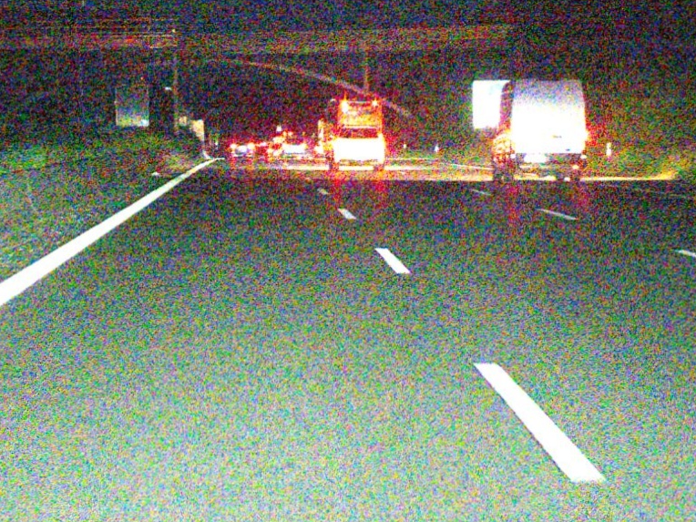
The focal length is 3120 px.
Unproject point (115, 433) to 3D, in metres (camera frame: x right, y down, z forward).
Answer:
(-1.15, 0.85, 15.48)

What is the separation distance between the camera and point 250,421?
53.2 ft

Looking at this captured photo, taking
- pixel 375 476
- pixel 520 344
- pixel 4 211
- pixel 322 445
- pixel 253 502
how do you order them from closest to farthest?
pixel 253 502 < pixel 375 476 < pixel 322 445 < pixel 520 344 < pixel 4 211

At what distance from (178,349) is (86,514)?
8.67 m

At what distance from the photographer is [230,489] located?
13.1 metres

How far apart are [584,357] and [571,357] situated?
0.23 meters

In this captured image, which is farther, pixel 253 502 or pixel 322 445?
pixel 322 445

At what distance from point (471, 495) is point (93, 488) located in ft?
5.33

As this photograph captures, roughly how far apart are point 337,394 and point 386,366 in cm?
211

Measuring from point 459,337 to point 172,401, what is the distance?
531 centimetres

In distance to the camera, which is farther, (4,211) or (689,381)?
(4,211)

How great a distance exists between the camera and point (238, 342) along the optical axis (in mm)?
21914

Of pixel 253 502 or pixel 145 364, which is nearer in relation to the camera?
pixel 253 502

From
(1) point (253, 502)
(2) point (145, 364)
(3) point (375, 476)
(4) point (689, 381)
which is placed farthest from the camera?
(2) point (145, 364)

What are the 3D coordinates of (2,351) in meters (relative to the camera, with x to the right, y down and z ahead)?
(-2.32, 0.60, 20.97)

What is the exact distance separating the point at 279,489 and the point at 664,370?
6.60m

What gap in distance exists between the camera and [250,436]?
15444 millimetres

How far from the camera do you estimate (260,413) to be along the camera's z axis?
16.6 meters

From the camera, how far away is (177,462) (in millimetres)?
14315

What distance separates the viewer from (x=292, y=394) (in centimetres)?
1768

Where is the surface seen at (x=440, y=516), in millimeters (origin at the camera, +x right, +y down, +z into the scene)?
(364, 999, 12319)

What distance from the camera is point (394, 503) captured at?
12723 mm

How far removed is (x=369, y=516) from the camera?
1228 cm
